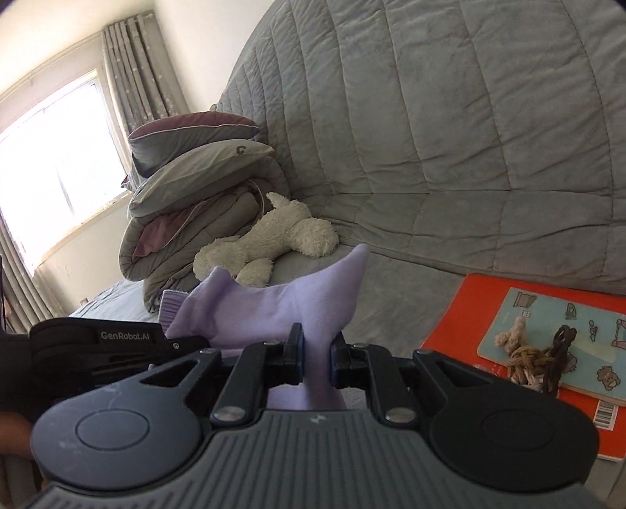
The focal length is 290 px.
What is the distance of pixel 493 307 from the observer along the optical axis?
262 mm

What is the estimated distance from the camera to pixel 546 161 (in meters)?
0.231

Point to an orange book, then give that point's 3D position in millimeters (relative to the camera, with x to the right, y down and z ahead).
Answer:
(459,320), at (154, 64, 279)

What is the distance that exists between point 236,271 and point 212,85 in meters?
1.401

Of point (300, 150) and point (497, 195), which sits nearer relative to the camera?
point (497, 195)

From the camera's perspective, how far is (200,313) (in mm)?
194

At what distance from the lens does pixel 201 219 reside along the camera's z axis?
0.739 metres

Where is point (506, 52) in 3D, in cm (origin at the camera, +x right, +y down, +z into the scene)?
(21.3, -23.2, 20.9)

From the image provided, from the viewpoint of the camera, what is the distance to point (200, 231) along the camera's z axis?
739 millimetres

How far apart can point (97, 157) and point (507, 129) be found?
9.727ft

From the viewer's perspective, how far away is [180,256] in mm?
720

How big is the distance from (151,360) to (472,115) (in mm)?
402

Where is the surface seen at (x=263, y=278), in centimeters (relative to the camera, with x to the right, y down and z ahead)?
(-10.0, 3.5, 55.1)

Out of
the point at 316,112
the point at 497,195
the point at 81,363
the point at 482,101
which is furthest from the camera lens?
the point at 316,112

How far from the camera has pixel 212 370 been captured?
78 mm

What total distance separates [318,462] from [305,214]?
58.0cm

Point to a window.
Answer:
(51, 157)

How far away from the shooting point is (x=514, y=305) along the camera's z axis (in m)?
0.242

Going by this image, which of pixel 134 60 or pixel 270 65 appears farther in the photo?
pixel 134 60
